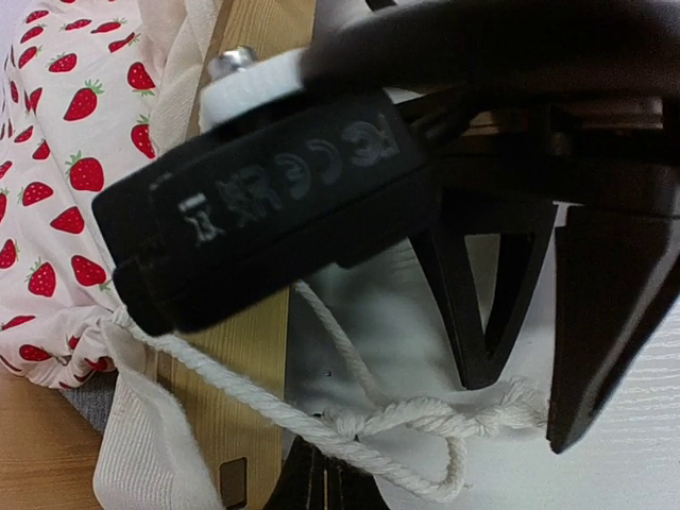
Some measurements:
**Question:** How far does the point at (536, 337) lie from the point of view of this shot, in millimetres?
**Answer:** 131 millimetres

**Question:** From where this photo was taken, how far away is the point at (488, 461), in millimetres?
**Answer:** 129 millimetres

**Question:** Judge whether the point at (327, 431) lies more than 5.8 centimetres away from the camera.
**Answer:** Yep

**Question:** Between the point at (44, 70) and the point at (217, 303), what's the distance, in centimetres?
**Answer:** 17.8 centimetres

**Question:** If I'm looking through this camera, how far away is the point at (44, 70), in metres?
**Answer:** 0.126 metres

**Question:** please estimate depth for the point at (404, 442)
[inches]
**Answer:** 6.0 inches

